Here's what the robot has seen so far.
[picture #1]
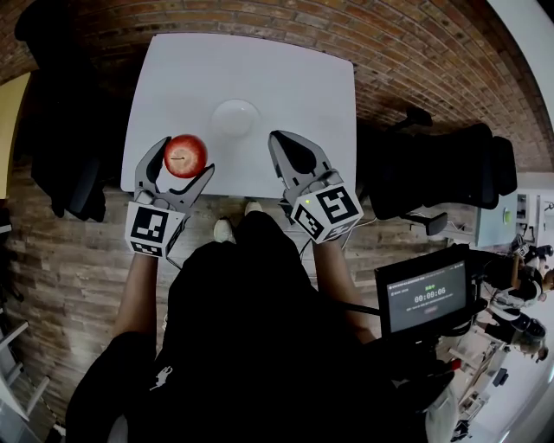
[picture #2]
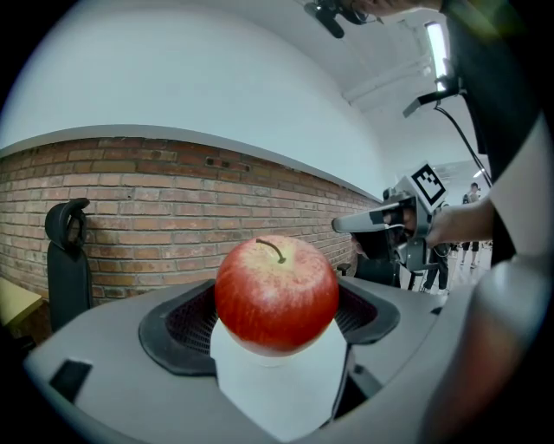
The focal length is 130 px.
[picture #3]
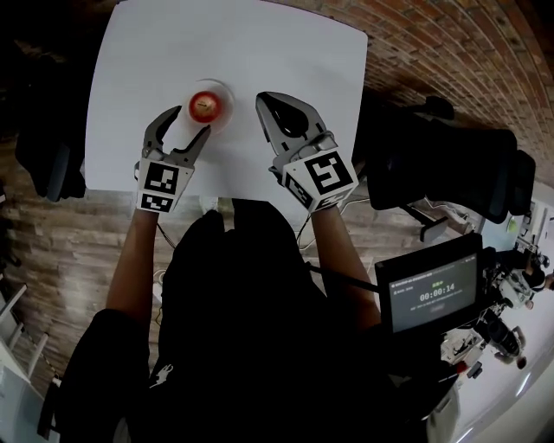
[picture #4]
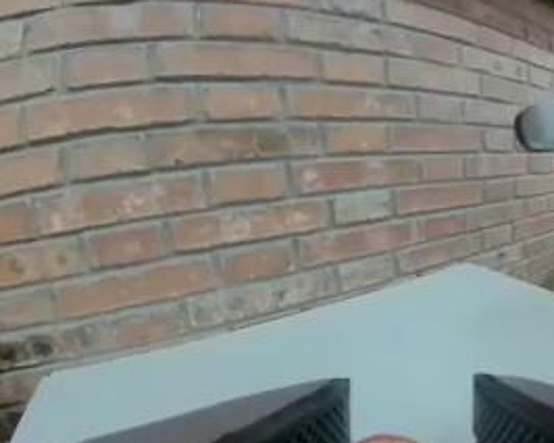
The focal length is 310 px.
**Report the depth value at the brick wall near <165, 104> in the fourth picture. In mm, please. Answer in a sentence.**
I'd estimate 433mm.

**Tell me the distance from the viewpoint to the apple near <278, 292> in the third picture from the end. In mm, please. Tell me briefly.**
Roughly 54mm from the viewpoint.

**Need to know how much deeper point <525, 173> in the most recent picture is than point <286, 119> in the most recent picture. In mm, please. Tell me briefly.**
Just about 126mm.

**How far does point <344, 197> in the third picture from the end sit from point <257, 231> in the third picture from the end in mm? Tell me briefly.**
Best guess: 1016mm.

